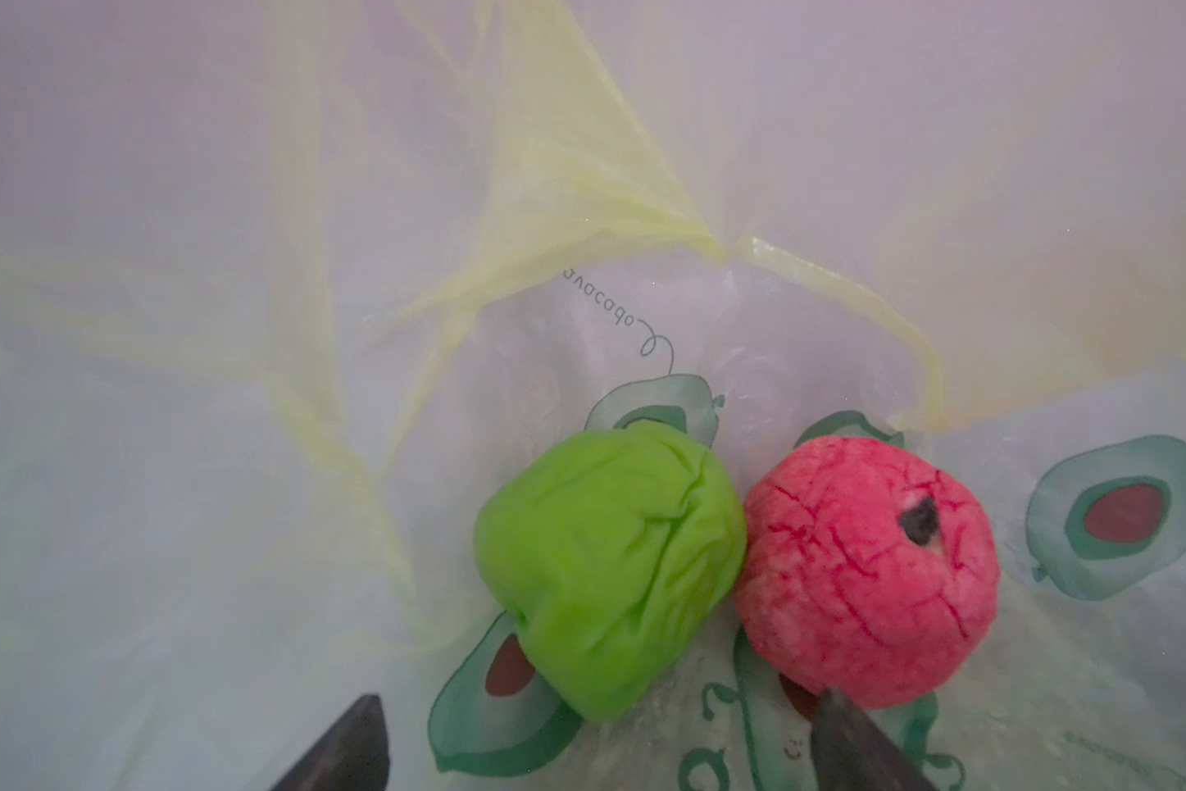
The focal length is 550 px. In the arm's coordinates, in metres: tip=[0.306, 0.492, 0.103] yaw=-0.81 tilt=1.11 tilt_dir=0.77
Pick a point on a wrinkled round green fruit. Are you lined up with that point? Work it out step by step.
Wrinkled round green fruit: pixel (604, 565)
Going straight down, the gripper lands at: (597, 773)
Gap right in the image ≈ 0.003 m
Gap up in the image ≈ 0.035 m
Image right, in the arm's axes = (cos(yaw), sin(yaw)) = (cos(-0.81), sin(-0.81)) = (0.689, -0.724)
Image up, in the arm's axes = (-sin(yaw), cos(yaw)) = (0.724, 0.689)
Move = gap right × image right + gap up × image up = 0.003 × (0.689, -0.724) + 0.035 × (0.724, 0.689) = (0.027, 0.022) m
Target = tip + move = (0.306, 0.492) + (0.027, 0.022) = (0.333, 0.514) m
Length of the move = √(0.027² + 0.022²) = 0.035 m
Lined up (within 0.02 m)? 0.035 ≥ 0.02, so no
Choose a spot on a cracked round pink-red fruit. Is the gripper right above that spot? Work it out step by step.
Cracked round pink-red fruit: pixel (868, 576)
Going straight down, the gripper lands at: (597, 773)
Gap right in the image ≈ 0.071 m
Gap up in the image ≈ 0.035 m
Image right, in the arm's axes = (cos(yaw), sin(yaw)) = (cos(-0.81), sin(-0.81)) = (0.689, -0.724)
Image up, in the arm's axes = (-sin(yaw), cos(yaw)) = (0.724, 0.689)
Move = gap right × image right + gap up × image up = 0.071 × (0.689, -0.724) + 0.035 × (0.724, 0.689) = (0.074, -0.027) m
Target = tip + move = (0.306, 0.492) + (0.074, -0.027) = (0.380, 0.465) m
Length of the move = √(0.074² + (-0.027)²) = 0.079 m
Lined up (within 0.02 m)? 0.079 ≥ 0.02, so no
